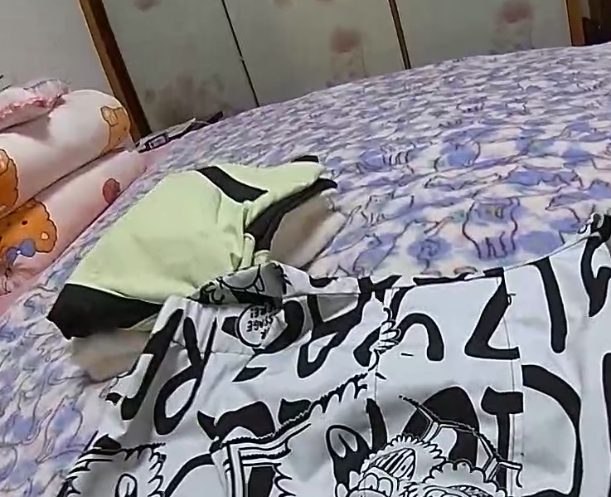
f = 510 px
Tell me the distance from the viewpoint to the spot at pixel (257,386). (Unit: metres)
0.350 metres

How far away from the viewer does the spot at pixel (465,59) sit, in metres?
1.403 metres

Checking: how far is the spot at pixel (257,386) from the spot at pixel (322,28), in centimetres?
202.2 centimetres

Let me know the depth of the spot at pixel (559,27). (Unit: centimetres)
178.9 centimetres

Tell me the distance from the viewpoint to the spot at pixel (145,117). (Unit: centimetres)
253.0 centimetres

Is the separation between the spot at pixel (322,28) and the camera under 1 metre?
no

